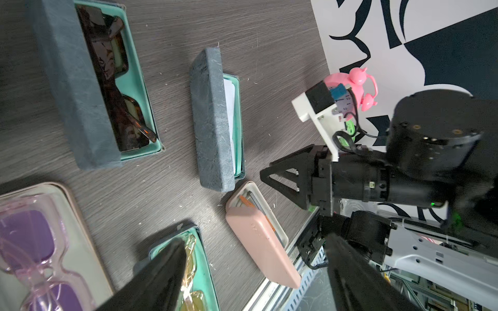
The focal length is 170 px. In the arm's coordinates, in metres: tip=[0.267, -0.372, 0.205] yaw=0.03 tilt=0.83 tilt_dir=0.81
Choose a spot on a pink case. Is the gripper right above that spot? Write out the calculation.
Pink case: pixel (258, 240)
Spot straight below the gripper: (171, 198)
Error right in the picture ≈ 0.108 m
Error up in the picture ≈ -0.061 m
Picture right, in the arm's axes = (cos(yaw), sin(yaw)) = (cos(0.03), sin(0.03)) = (1.000, 0.030)
Picture up, in the arm's axes = (-sin(yaw), cos(yaw)) = (-0.030, 1.000)
Move = error right × picture right + error up × picture up = 0.108 × (1.000, 0.030) + (-0.061) × (-0.030, 1.000) = (0.110, -0.058) m
Target = tip + move = (0.267, -0.372) + (0.110, -0.058) = (0.377, -0.430) m
Distance to move = √(0.110² + (-0.058)²) = 0.124 m
Lined up (within 0.02 m)? 0.124 ≥ 0.02, so no
